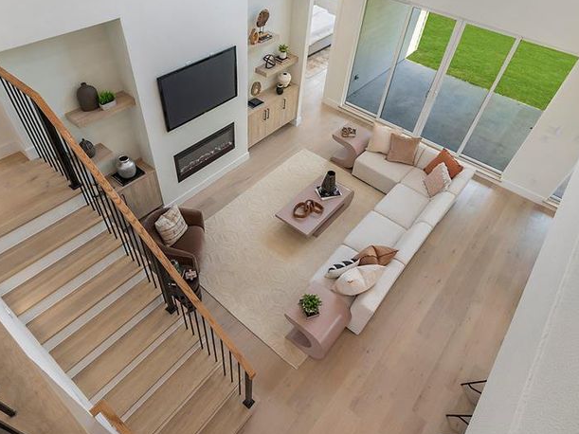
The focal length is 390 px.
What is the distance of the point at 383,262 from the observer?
4.51 metres

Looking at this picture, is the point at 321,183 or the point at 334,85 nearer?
the point at 321,183

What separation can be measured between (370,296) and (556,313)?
9.43ft

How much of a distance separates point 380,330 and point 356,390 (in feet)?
2.54

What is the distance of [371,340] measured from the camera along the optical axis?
4.53m

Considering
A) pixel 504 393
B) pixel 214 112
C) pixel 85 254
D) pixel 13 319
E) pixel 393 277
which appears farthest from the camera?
pixel 214 112

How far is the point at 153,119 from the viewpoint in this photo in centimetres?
452

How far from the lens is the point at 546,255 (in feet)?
8.76

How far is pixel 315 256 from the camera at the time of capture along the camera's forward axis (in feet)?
17.2

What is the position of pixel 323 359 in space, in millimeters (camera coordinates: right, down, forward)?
(372, 1563, 4333)

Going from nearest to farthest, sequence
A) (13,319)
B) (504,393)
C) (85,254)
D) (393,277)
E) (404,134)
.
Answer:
(504,393), (13,319), (85,254), (393,277), (404,134)

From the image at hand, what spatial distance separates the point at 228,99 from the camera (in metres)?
5.28

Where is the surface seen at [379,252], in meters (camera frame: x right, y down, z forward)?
(1.04, 0.41, 4.57)

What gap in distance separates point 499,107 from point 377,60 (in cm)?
250

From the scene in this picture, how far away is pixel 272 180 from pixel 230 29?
227cm

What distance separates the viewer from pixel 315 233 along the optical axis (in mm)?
5495

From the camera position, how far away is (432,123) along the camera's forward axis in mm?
7177

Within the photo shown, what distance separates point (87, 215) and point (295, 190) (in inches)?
130

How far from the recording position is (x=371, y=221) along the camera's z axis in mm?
5263

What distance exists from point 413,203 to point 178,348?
3693 millimetres

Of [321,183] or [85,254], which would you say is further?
[321,183]

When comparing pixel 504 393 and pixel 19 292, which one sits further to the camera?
pixel 19 292

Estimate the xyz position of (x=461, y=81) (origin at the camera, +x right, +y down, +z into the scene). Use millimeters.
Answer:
(3674, -2905, 8411)
